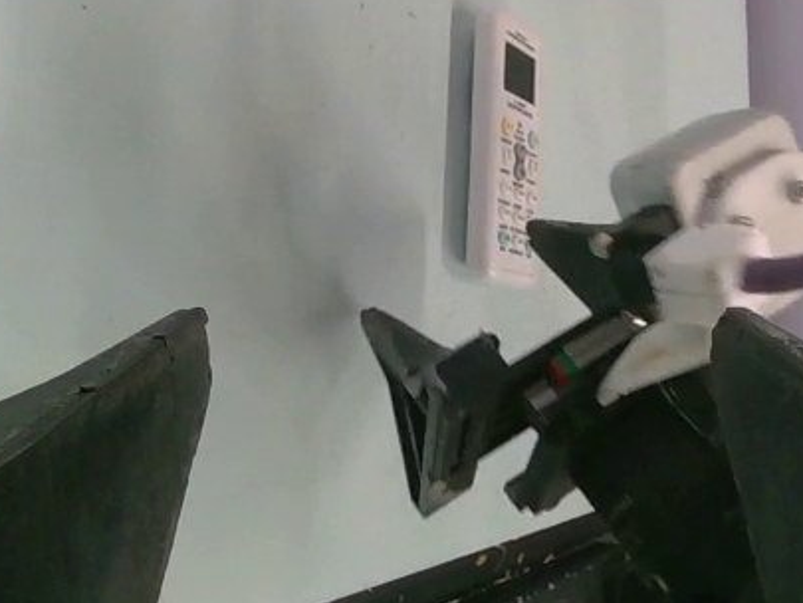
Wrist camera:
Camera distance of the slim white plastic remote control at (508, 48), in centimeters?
The slim white plastic remote control at (508, 48) sits about 41.7 cm away.

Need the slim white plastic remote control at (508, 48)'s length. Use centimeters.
It's about 12.9 cm long.

